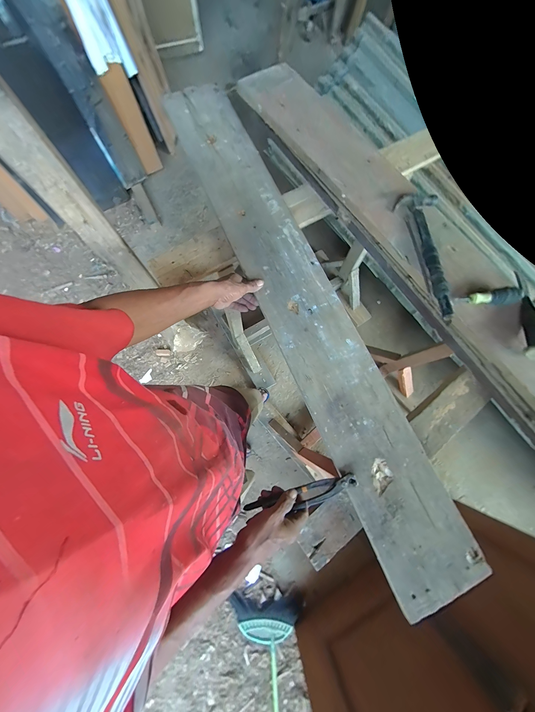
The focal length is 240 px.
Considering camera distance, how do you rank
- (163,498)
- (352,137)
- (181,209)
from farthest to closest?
(181,209), (352,137), (163,498)

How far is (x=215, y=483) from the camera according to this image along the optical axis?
318 mm

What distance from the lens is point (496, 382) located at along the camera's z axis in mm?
565

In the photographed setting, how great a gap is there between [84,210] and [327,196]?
646 mm

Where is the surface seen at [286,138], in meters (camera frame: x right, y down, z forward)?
(0.054, -0.624, 0.687)

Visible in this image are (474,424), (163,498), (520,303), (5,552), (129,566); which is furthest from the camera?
(474,424)

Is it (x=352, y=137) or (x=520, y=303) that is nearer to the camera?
(x=520, y=303)

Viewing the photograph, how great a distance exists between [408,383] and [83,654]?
1.48 metres

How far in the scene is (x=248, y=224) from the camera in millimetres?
622

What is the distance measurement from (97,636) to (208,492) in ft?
0.55

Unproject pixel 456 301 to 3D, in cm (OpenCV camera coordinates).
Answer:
(43.5, -12.7, 56.0)

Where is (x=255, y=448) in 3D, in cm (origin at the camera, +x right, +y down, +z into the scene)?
(-7.0, 50.6, 132.1)

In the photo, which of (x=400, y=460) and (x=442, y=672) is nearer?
(x=400, y=460)

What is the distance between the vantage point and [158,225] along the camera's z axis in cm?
159.3

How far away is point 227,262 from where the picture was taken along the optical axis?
2.091 ft

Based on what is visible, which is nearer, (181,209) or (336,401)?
(336,401)

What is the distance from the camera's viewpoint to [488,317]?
1.800ft

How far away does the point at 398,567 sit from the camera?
455 millimetres

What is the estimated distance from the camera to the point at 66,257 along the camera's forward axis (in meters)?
1.54

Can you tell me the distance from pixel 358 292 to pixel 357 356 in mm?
975

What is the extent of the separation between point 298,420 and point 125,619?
1.26 meters

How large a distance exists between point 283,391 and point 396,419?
885 millimetres

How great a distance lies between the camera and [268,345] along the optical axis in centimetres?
145.1
